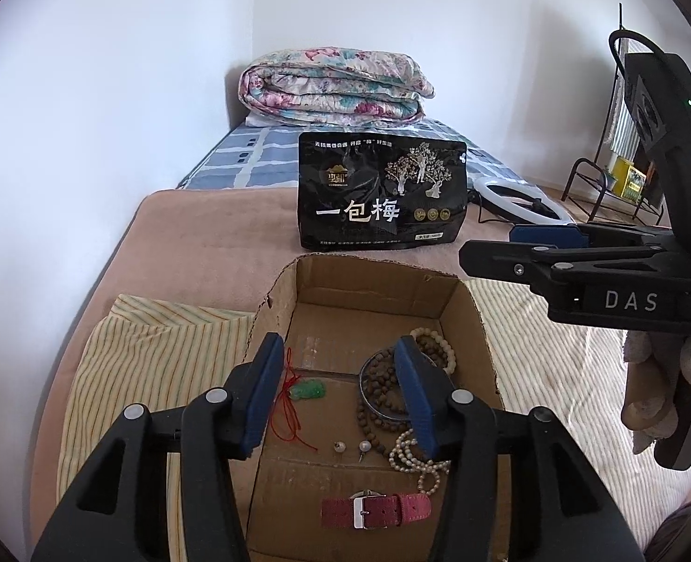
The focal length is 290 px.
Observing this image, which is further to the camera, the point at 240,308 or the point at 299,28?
the point at 299,28

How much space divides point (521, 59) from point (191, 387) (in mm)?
2117

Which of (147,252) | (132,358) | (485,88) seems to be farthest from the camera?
(485,88)

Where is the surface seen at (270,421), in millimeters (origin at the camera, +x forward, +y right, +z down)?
(199, -57, 110)

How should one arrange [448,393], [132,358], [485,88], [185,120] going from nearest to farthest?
[448,393]
[132,358]
[185,120]
[485,88]

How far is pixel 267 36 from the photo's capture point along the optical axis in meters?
1.01

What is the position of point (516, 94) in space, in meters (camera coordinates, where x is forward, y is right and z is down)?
(1.297, 1.100, -1.161)

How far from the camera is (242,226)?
1.312 ft

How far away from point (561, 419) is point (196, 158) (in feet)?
2.94

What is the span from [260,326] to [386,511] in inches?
6.01

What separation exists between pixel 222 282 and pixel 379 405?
0.715 feet

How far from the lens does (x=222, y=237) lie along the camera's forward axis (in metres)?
0.38

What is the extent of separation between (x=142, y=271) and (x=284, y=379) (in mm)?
242

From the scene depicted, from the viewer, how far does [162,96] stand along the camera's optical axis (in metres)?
0.40

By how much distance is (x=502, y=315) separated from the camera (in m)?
0.31

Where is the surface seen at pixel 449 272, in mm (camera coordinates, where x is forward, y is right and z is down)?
(367, 139, -10)

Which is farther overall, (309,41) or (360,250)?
(309,41)

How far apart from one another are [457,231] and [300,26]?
1.38 m

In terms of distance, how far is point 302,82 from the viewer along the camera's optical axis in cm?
84.2

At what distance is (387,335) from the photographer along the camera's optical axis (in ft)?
0.90

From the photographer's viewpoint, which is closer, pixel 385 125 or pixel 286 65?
pixel 286 65

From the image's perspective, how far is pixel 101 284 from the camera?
0.909 feet

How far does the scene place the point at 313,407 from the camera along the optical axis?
215 millimetres
